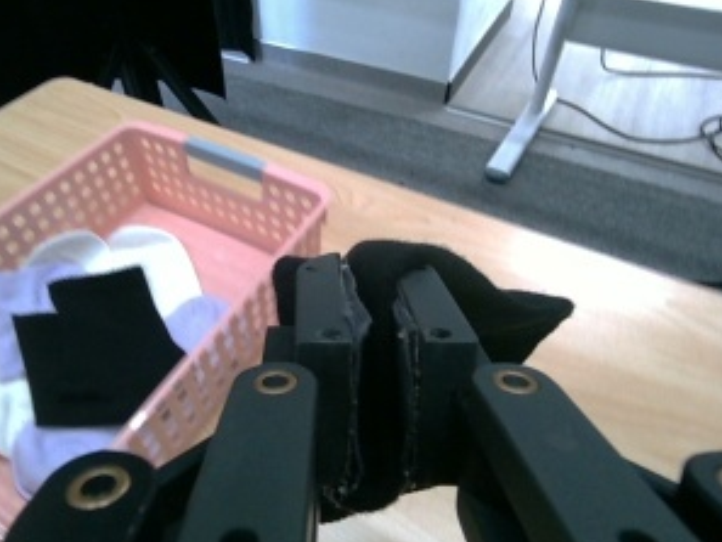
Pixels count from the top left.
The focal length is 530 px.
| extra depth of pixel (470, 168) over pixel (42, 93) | 948mm |
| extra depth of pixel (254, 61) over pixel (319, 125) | 266mm |
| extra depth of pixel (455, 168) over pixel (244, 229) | 1120mm |
